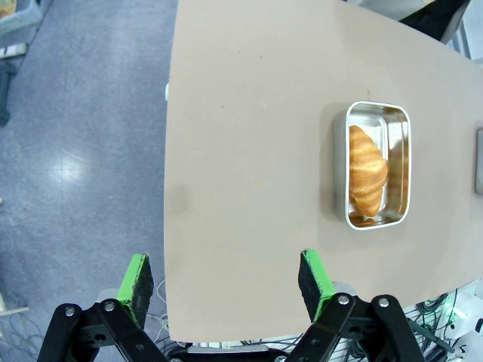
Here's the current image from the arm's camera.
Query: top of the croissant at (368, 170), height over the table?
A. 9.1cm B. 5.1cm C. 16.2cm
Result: B. 5.1cm
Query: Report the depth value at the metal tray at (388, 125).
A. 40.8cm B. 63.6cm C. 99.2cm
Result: A. 40.8cm
